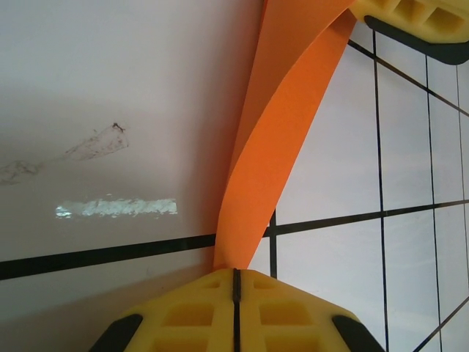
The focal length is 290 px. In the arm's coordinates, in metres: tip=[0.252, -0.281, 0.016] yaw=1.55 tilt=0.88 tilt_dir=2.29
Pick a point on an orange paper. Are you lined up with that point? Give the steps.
Orange paper: at (305, 33)
Where the gripper would land if lowered vertically: (222, 278)
Error right in the picture ≈ 0.017 m
Error up in the picture ≈ 0.084 m
Picture right, in the arm's axes = (cos(yaw), sin(yaw)) = (cos(1.55), sin(1.55)) = (0.021, 1.000)
Picture up, in the arm's axes = (-sin(yaw), cos(yaw)) = (-1.000, 0.021)
Move = error right × picture right + error up × picture up = 0.017 × (0.021, 1.000) + 0.084 × (-1.000, 0.021) = (-0.084, 0.019) m
New position = tip + move = (0.252, -0.281) + (-0.084, 0.019) = (0.168, -0.262) m
Distance to move = √((-0.084)² + 0.019²) = 0.086 m
Lined up (within 0.02 m)? 0.086 ≥ 0.02, so no
